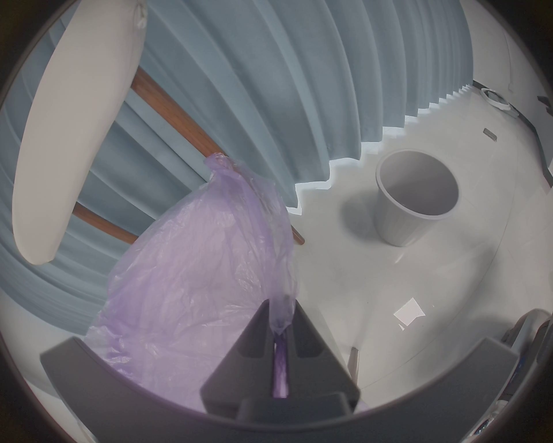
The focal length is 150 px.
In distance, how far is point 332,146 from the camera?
1.962 feet

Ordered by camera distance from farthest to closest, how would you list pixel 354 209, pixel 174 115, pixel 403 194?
pixel 354 209 → pixel 403 194 → pixel 174 115

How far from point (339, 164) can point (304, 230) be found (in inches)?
14.97

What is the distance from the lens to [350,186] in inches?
23.70

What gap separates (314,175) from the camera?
0.633 metres

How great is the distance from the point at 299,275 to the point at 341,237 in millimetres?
209

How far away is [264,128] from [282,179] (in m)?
0.182

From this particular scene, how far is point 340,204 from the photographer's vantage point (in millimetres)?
588

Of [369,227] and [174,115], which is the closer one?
[174,115]

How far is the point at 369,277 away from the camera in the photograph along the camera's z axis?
41.8 centimetres

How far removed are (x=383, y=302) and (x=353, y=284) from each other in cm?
11.2

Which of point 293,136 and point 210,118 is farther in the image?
point 293,136

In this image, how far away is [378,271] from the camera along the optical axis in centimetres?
41.1

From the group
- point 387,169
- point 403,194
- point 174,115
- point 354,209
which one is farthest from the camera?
point 354,209

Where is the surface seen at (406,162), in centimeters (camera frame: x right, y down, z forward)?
(37.2, -16.9, 32.2)

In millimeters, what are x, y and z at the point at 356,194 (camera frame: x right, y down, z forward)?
(336, -113, 572)

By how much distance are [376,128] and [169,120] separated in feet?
2.546

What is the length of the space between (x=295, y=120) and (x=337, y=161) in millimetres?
360

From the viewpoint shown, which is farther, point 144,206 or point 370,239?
point 370,239

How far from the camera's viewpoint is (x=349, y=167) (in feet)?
2.127

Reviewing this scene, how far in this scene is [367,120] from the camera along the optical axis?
20.48 inches

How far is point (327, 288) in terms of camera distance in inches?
18.19

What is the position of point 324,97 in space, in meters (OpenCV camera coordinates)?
(0.171, -0.438, 0.416)
